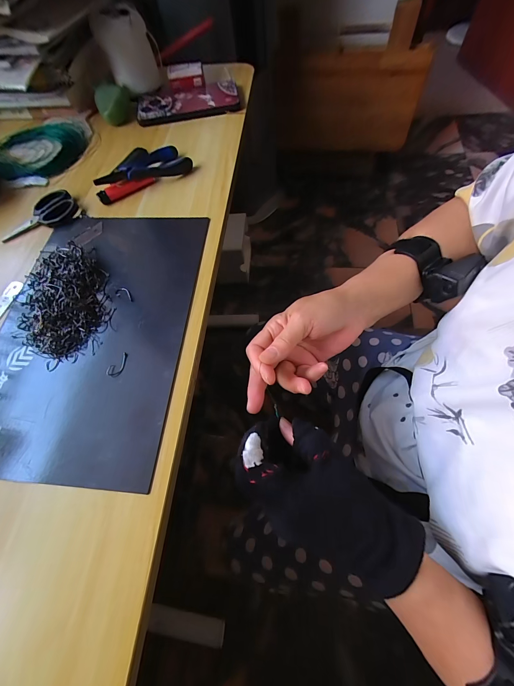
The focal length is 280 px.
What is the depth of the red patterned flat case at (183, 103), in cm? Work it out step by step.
Edges: (136, 110), (239, 94)
True size ≈ 17.0 cm
Apparent size = √((239 - 136)² + (110 - 94)²) = 104 px
Distance from the camera = focal length × true size / apparent size = 280 × 17.0 / 104 = 45.8 cm
